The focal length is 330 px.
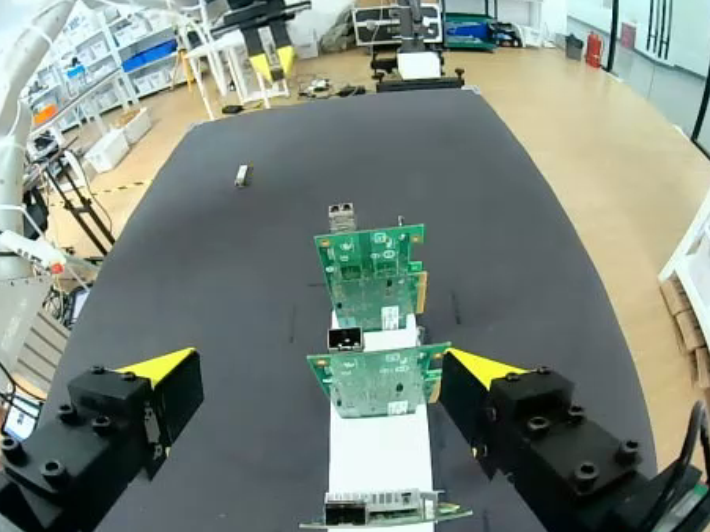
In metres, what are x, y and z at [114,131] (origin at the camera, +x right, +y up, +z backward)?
(-2.392, 1.302, -2.470)

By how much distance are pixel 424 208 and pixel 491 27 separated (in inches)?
154.11

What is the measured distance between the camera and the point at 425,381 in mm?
186

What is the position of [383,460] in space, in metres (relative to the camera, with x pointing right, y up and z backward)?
(0.025, -0.157, -0.234)

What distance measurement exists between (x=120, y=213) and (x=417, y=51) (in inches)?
96.66

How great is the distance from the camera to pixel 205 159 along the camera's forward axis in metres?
0.571

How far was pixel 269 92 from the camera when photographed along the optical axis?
2593mm

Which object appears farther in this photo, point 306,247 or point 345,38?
point 345,38

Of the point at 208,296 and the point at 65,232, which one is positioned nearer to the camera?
the point at 208,296

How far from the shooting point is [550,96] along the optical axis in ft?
7.084

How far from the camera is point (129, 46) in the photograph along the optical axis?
9.378ft

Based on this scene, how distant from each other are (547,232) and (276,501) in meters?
0.408

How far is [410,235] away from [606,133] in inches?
101.99

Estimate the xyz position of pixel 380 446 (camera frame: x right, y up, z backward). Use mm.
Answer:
(22, -147, -243)

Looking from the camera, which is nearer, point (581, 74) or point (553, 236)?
point (553, 236)

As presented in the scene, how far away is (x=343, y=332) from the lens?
0.481ft

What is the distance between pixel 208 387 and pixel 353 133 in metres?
0.469

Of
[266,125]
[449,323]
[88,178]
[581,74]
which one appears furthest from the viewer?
[581,74]

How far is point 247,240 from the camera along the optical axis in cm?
41.5

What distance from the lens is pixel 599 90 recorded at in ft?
7.391

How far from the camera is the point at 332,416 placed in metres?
0.264

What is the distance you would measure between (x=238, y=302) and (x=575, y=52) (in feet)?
15.290

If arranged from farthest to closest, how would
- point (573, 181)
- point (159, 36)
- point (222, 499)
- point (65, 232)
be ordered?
point (159, 36)
point (65, 232)
point (573, 181)
point (222, 499)
